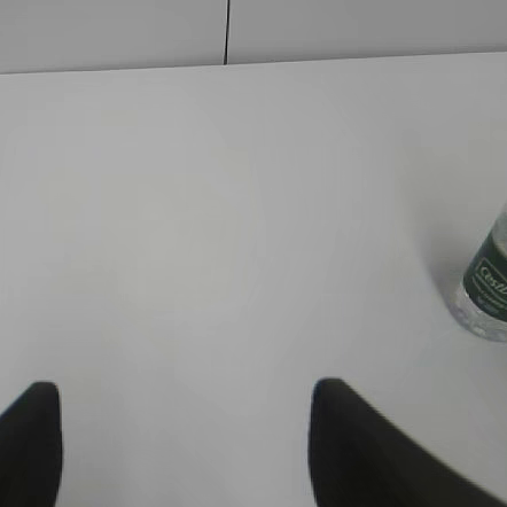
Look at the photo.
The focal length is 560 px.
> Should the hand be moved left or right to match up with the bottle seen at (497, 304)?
right
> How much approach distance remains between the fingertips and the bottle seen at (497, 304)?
259 mm
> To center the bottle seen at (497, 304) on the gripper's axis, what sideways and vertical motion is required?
right 219 mm and down 97 mm
